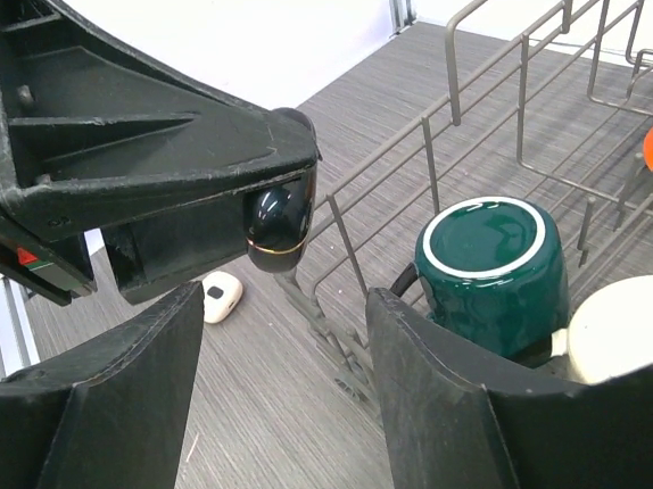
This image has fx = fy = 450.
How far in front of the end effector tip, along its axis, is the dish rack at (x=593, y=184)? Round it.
0.22m.

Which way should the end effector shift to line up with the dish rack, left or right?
Right.

